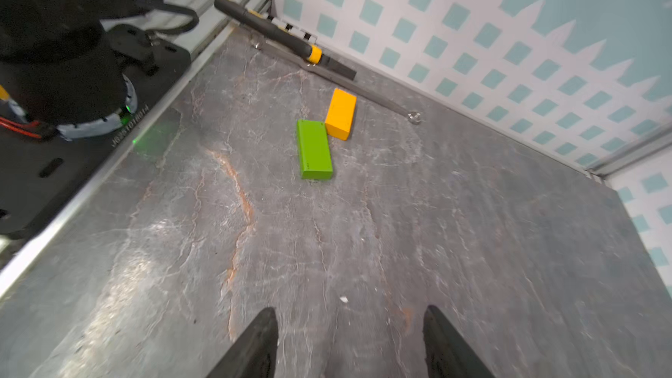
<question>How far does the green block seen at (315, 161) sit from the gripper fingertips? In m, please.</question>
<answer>0.175 meters</answer>
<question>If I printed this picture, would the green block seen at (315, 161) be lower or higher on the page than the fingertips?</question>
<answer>higher</answer>
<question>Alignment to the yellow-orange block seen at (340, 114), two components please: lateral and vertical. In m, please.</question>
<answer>0.015 meters left / 0.022 meters up</answer>
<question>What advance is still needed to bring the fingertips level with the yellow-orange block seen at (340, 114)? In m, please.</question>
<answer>0.236 meters</answer>
